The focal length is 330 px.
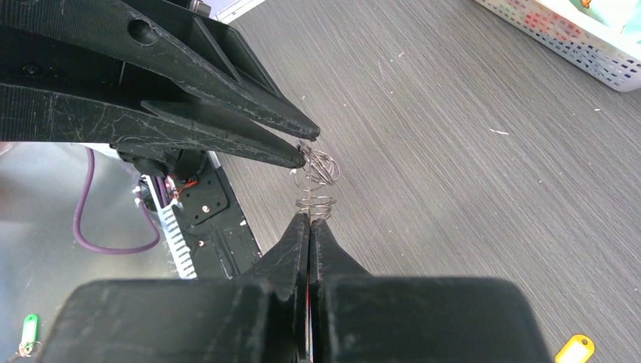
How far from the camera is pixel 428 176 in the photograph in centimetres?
45.1

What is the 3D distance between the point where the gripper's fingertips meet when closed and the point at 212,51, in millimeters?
92

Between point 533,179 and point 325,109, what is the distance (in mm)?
304

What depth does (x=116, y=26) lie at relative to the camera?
112mm

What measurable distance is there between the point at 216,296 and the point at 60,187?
708 millimetres

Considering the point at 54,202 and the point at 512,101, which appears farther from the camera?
the point at 54,202

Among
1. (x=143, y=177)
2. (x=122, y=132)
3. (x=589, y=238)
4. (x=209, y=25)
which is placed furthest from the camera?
(x=143, y=177)

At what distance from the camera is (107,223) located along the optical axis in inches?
21.26

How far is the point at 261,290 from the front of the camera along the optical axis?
40 millimetres

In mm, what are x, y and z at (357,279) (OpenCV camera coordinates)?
(4, 10, 35)

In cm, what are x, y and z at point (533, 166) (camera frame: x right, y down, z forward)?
(28.5, -2.5, 42.6)

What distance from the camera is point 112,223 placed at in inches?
21.18

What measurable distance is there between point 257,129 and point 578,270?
1.412 feet

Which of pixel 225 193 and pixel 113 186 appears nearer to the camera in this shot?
pixel 225 193

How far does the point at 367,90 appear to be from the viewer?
1.654 ft

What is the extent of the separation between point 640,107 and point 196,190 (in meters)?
0.62

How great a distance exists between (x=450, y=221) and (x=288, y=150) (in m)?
0.34

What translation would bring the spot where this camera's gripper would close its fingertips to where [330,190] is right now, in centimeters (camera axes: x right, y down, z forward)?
(2.4, -1.0, 32.6)

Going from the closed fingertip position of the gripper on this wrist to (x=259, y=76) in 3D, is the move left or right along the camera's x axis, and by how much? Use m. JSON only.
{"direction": "left", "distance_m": 0.026}

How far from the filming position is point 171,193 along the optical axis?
526mm

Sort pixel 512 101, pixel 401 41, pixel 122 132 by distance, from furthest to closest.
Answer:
1. pixel 401 41
2. pixel 512 101
3. pixel 122 132

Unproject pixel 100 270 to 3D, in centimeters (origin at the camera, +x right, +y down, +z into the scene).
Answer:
(-34.7, 13.6, 51.9)

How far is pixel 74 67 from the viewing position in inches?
4.91

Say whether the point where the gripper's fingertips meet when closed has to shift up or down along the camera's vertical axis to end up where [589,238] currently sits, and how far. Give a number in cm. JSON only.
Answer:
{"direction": "down", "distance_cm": 4.6}

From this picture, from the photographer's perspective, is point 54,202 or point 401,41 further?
point 54,202

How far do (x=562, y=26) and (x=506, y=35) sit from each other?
0.09m

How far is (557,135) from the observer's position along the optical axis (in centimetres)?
43.0
